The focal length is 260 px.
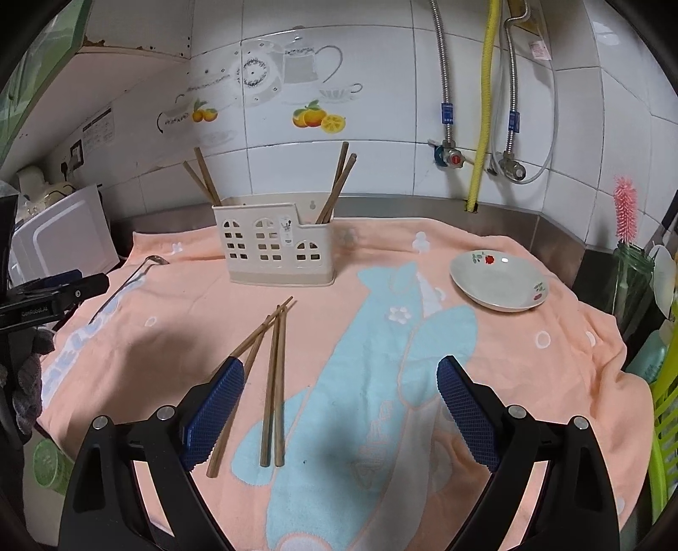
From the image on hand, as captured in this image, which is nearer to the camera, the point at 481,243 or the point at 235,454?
the point at 235,454

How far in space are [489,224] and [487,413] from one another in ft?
1.68

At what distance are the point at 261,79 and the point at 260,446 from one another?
576 millimetres

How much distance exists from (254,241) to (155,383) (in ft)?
0.85

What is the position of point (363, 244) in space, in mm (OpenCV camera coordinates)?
(50, -86, 515)

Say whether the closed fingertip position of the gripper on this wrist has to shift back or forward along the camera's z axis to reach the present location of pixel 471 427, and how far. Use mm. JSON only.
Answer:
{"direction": "back", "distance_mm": 57}

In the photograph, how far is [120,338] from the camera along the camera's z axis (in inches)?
12.38

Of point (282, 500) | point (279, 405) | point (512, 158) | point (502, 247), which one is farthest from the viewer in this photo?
point (502, 247)

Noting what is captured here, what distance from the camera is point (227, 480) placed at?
0.17 metres

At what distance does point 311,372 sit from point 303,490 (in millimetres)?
137

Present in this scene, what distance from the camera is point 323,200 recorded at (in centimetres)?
40.6

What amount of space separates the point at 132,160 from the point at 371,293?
66.9cm

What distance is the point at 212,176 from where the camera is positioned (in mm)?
485

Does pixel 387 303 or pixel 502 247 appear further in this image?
pixel 502 247

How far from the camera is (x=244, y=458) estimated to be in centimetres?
19.6

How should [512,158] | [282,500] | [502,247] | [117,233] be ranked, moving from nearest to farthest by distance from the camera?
[282,500], [512,158], [502,247], [117,233]

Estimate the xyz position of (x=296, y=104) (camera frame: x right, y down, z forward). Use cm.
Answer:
(-7.9, -34.5, 39.6)

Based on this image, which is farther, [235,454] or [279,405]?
[279,405]

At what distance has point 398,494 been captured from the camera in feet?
0.54

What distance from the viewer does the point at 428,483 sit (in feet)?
0.56

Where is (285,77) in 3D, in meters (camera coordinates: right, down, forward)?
(-0.099, -0.395, 0.364)

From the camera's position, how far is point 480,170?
420mm

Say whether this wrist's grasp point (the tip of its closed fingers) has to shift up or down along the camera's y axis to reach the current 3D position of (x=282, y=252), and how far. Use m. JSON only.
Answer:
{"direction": "up", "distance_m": 0.092}

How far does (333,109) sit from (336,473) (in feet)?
1.76

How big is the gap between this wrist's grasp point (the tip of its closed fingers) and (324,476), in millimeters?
140

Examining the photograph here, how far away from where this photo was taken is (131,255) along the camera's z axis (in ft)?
1.80

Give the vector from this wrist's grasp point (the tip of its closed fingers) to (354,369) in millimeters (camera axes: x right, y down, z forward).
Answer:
(17, 57, 159)
